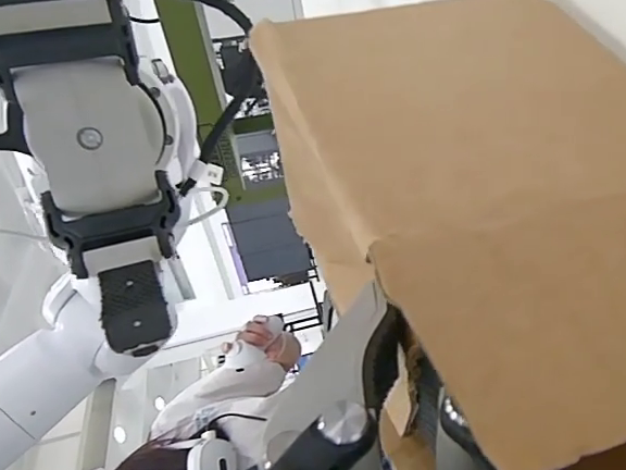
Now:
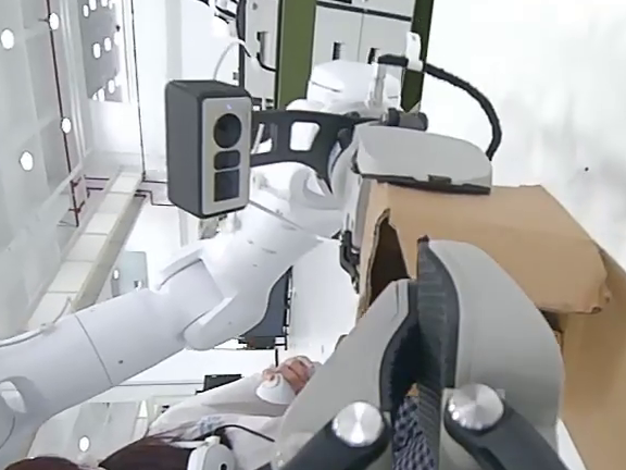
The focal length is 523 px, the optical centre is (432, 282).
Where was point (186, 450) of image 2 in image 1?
[183, 451]
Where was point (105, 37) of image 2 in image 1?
hidden
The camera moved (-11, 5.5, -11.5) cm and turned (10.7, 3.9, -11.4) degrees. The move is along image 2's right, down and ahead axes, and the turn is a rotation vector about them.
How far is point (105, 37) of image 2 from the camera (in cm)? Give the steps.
Match in image 1: hidden, so can't triangulate
Depth ≈ 614.7 cm
